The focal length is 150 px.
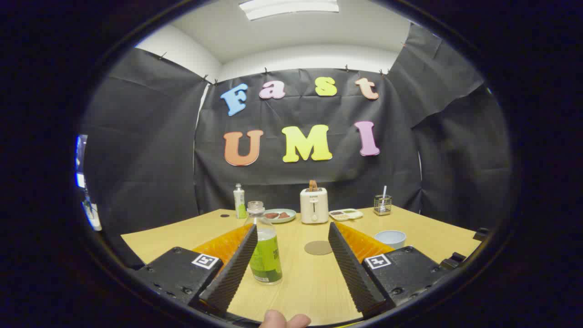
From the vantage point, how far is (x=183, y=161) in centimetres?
80.3

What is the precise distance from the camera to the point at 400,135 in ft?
3.02

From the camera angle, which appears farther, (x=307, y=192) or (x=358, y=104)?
(x=358, y=104)

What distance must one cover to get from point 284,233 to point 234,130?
0.90 metres

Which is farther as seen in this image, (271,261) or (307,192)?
(307,192)

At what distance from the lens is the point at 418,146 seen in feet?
2.84

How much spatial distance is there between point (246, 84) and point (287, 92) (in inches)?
15.69

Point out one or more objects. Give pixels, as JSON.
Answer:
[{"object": "table", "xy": [309, 287]}]

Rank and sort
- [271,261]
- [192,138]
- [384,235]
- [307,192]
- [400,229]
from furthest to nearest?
[192,138] > [307,192] > [400,229] > [384,235] > [271,261]

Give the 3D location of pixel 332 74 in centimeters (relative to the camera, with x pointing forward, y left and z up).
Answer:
(103.9, -33.5, 95.7)

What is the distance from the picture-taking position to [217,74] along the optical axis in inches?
42.16

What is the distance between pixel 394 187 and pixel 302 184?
27.26 inches

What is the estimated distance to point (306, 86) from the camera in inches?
40.76

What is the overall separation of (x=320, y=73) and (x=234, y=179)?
125.4cm

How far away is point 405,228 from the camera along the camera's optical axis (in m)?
0.36

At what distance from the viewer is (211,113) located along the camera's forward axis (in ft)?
3.18

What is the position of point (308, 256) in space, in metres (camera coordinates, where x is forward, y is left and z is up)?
(0.308, -0.033, -0.264)

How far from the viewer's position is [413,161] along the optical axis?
88.5 centimetres
